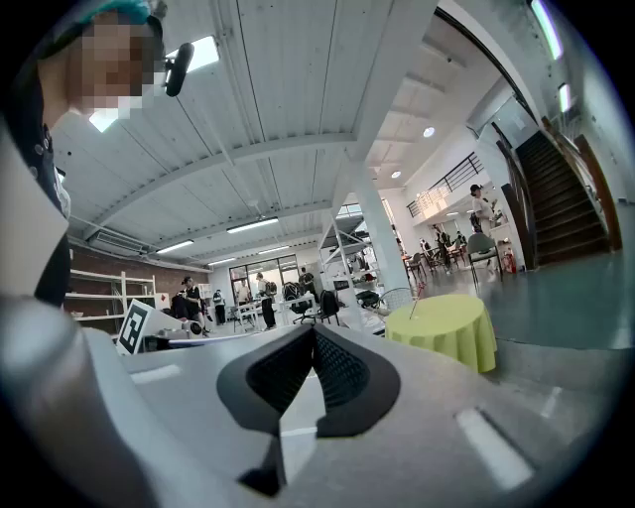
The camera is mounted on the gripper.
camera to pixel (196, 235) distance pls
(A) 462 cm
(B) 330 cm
B
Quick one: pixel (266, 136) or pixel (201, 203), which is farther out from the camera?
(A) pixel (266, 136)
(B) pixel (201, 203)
B
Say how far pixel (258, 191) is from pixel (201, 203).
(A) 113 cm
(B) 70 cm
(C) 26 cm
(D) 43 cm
A
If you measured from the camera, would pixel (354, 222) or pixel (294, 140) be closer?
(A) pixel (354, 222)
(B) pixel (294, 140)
B
